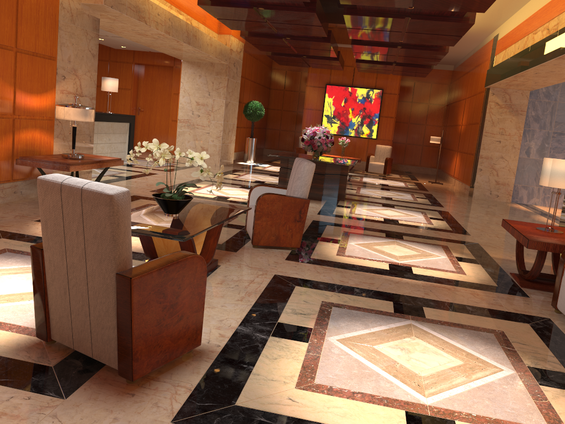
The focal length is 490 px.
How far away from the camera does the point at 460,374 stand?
2846 millimetres

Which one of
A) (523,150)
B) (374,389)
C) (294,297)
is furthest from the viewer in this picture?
(523,150)

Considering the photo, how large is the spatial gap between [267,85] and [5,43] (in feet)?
45.9

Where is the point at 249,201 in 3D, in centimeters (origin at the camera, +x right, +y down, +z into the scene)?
(-38, 11, 569)

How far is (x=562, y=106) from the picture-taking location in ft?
38.6

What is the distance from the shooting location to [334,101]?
56.3ft

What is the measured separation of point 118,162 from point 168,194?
340cm

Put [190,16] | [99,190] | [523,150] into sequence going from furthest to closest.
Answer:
[523,150] → [190,16] → [99,190]

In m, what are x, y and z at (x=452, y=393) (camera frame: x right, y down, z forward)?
(0.91, 1.08, 2.62)

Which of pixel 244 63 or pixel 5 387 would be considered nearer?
pixel 5 387

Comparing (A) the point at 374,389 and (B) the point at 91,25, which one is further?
(B) the point at 91,25

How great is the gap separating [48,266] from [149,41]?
8.67m

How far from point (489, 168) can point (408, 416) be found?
1086cm

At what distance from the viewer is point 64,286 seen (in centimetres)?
247

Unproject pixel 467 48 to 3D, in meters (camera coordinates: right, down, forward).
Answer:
(5.62, -4.37, 14.85)

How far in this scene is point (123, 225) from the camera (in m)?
2.23

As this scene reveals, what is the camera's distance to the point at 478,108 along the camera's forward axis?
1271 cm

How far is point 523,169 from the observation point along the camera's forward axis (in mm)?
12086

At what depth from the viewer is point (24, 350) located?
259cm

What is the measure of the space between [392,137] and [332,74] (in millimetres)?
3044

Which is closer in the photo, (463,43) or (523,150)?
(523,150)

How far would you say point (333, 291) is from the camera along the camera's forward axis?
4.08m

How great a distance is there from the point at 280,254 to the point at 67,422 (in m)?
3.12
